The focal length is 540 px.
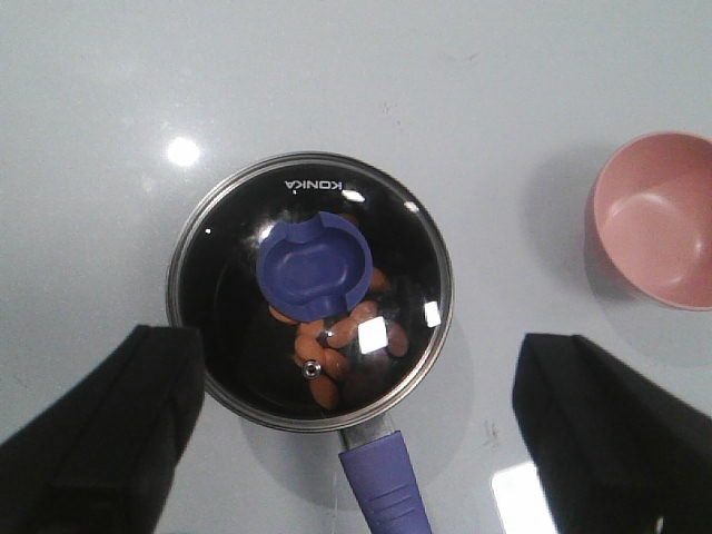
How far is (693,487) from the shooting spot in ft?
0.227

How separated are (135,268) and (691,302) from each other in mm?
412

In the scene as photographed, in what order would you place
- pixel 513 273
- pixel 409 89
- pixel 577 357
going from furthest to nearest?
pixel 409 89, pixel 513 273, pixel 577 357

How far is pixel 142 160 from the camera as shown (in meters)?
0.438

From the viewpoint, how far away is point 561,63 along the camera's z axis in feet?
1.590

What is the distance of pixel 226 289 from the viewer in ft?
1.086

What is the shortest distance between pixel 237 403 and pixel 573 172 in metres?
0.321

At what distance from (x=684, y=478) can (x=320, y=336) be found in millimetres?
255

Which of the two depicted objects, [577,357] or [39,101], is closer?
[577,357]

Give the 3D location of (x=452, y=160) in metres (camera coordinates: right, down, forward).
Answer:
(0.079, -0.068, 0.452)

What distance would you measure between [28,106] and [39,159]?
4.8cm

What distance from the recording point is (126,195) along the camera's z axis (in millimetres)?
429

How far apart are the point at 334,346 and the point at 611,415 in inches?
9.47

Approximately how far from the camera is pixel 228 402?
1.024 feet

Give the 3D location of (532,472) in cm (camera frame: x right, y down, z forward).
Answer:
(12.6, 16.5, 39.4)

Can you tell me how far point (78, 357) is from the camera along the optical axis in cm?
39.5

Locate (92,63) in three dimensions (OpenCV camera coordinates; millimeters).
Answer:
(-219, -148, 456)

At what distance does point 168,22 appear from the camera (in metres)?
0.471

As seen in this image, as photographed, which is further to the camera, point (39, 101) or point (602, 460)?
point (39, 101)

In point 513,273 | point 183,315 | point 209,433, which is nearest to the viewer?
point 183,315

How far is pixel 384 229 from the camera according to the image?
0.341 metres

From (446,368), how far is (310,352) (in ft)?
0.448

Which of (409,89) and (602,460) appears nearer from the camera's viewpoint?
(602,460)
